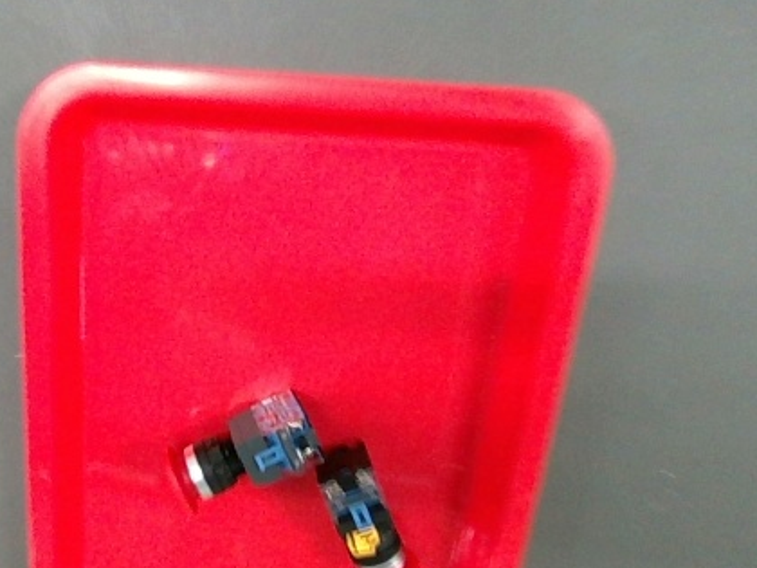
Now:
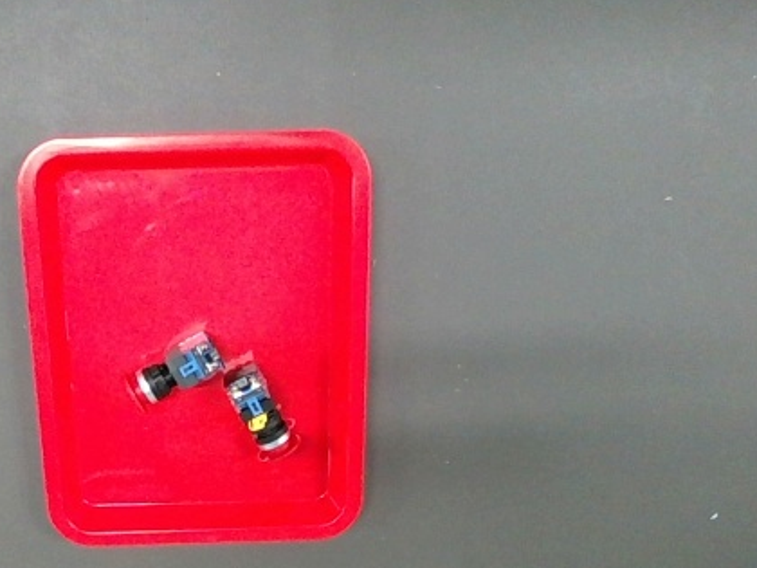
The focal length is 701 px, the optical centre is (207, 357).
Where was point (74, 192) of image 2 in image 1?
[111, 154]
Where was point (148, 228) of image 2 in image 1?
[222, 223]
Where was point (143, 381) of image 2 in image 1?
[194, 464]
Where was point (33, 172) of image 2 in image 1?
[47, 118]
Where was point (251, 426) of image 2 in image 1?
[352, 544]
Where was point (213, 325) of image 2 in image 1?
[306, 383]
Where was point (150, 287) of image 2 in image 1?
[215, 317]
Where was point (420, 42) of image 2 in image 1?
out of view
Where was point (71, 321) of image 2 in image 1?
[88, 356]
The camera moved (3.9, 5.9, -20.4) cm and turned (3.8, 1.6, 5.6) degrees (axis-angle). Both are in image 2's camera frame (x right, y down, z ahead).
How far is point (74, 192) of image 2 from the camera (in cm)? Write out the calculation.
Same point in image 1: (111, 154)
Lens distortion: small
With the camera's turn undone = (111, 154) rotated by (-3.8, -1.6, -5.6) degrees = (76, 214)
Shift in y = 214 - 192 = 22 px
Pixels from centre = 214 - 357 = -143 px
Depth = (focal length · move down - pixels from centre · move ahead) / shift = (701 · 5.9 - (-143) · (-20.4)) / 22 = (4135.9 - 2917.2) / 22 = 1218.7 / 22 = 55.4 cm
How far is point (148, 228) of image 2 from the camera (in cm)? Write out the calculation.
Same point in image 1: (222, 223)
Lens distortion: small
With the camera's turn undone = (222, 223) rotated by (-3.8, -1.6, -5.6) degrees = (192, 271)
Shift in x = 192 - 148 = 44 px
Pixels from centre = 192 - 207 = -15 px
Depth = (focal length · move right - pixels from centre · move ahead) / shift = (701 · 3.9 - (-15) · (-20.4)) / 44 = (2733.9 - 306) / 44 = 2427.9 / 44 = 55.2 cm
